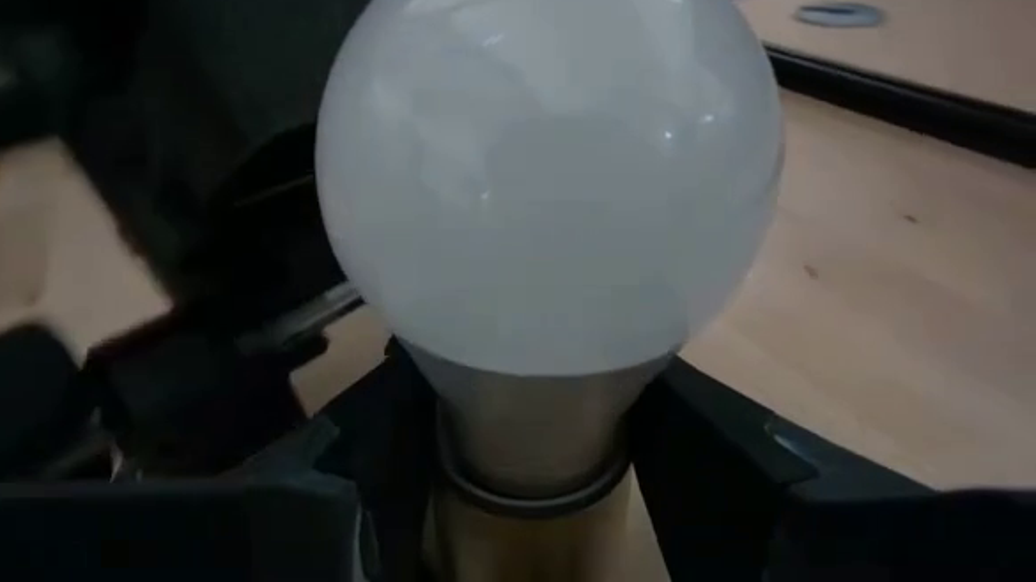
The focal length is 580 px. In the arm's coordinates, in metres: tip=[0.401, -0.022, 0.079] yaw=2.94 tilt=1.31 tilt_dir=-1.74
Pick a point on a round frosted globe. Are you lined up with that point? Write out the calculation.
Round frosted globe: at (549, 168)
Going straight down, the gripper lands: below the image
Gap right in the image: about 0.003 m
Gap up in the image: about -0.024 m (measured parallel to the ground, though from here the point appears above the landing spot)
Image right, in the arm's axes = (cos(yaw), sin(yaw)) = (cos(2.94), sin(2.94)) = (-0.980, 0.200)
Image up, in the arm's axes = (-sin(yaw), cos(yaw)) = (-0.200, -0.980)
Move = gap right * image right + gap up * image up = 0.003 * (-0.980, 0.200) + (-0.024) * (-0.200, -0.980) = (0.002, 0.024) m
Goal = tip + move = (0.401, -0.022) + (0.002, 0.024) = (0.403, 0.002) m
Distance to move = sqrt(0.002^2 + 0.024^2) = 0.024 m
Lined up (within 0.02 m)? 0.024 >= 0.02, so no
